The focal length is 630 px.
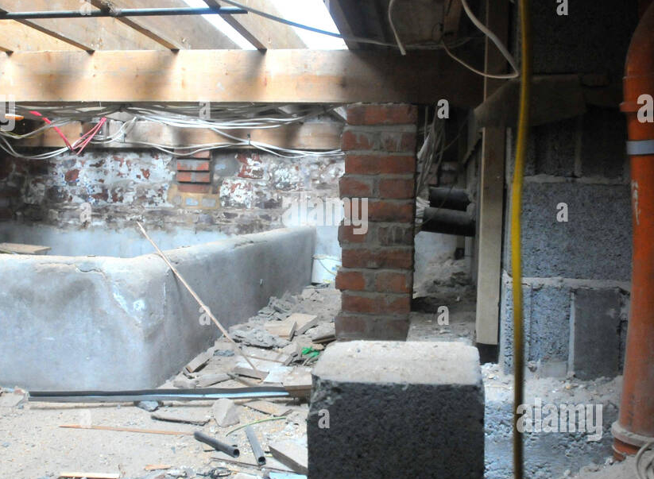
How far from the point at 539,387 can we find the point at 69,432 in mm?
1781

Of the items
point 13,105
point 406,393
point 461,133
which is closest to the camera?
point 406,393

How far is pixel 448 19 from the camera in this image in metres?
2.37

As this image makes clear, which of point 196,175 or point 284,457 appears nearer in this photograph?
point 284,457

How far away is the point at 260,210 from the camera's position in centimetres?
615

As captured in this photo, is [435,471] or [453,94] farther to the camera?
[453,94]

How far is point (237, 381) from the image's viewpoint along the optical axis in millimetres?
3059

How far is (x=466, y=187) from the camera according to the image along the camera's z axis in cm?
493

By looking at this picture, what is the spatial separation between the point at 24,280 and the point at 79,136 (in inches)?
141

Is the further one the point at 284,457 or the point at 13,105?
the point at 13,105

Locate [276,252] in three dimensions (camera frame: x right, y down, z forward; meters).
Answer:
(-0.38, 0.10, 4.79)

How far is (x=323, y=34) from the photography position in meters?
2.42

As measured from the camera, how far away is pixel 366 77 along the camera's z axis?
275cm

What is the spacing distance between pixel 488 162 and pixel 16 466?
6.58 ft

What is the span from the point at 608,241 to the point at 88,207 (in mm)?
5518

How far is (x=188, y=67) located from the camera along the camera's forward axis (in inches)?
118

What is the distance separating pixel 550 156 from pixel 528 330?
0.55 m

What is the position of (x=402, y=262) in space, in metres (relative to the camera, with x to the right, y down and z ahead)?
(0.31, 0.10, 2.63)

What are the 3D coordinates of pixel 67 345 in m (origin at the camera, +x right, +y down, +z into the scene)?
(-1.16, 0.48, 2.83)

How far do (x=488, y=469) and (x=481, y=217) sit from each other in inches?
35.4

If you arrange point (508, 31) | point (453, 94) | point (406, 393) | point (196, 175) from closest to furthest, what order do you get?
point (406, 393) < point (508, 31) < point (453, 94) < point (196, 175)

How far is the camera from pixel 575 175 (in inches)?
76.9

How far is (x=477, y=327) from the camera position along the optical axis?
229 cm
